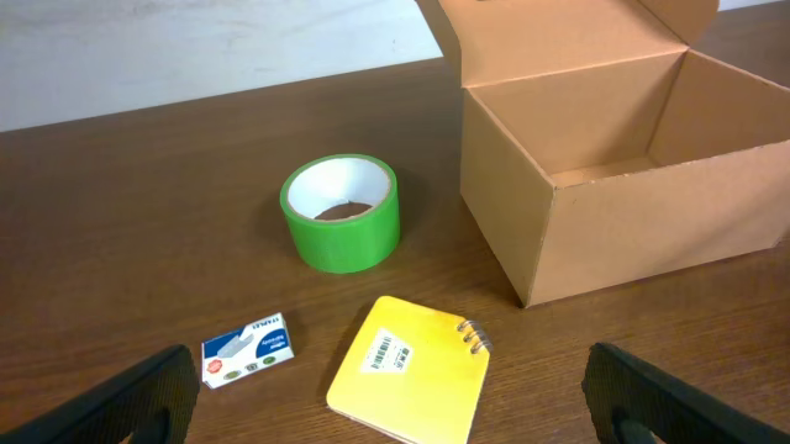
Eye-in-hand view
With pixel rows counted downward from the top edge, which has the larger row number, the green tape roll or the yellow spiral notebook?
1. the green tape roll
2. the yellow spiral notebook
2
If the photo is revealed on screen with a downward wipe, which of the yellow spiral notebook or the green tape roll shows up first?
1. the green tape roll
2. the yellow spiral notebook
1
